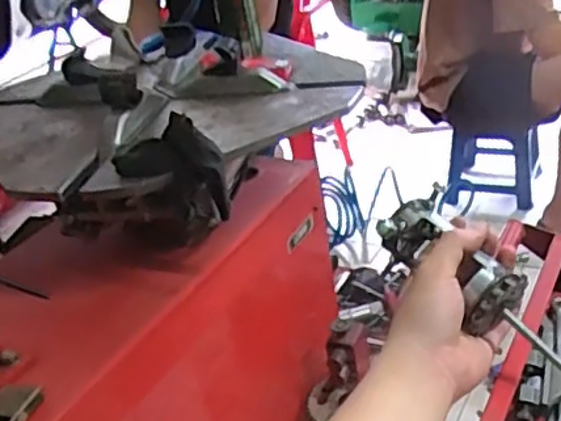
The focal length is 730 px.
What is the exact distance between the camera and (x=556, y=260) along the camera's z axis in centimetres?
65.5

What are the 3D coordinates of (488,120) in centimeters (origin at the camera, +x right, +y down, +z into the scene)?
(62.1, -27.1, 216.0)

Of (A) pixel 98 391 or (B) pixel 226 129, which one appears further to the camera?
(B) pixel 226 129

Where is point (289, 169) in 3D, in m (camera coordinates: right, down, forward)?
(0.019, -0.075, 1.403)

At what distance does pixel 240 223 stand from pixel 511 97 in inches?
48.38

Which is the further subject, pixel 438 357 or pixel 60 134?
pixel 60 134

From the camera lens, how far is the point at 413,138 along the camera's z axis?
290.5 centimetres

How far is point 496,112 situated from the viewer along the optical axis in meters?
2.14

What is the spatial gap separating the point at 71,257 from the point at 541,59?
1287mm

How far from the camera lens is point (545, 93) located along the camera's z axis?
1840mm

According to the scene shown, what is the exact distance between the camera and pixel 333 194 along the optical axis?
2.22 metres

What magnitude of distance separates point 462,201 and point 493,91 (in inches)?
13.85

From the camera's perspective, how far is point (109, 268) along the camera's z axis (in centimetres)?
121.8

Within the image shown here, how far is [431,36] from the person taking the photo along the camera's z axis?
2123mm

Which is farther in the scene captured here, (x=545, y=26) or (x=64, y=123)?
(x=545, y=26)

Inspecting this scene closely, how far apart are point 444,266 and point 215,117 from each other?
0.70 meters

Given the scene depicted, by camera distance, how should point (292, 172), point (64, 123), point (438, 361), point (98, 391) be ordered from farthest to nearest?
point (292, 172), point (64, 123), point (98, 391), point (438, 361)

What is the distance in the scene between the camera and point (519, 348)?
53.5cm

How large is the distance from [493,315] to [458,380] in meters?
0.07

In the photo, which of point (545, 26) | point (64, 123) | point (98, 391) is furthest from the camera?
point (545, 26)

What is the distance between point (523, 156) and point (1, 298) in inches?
63.06

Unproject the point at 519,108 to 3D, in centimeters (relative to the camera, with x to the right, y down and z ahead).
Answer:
(70.0, -30.0, 210.5)

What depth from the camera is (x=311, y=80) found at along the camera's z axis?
1259 millimetres
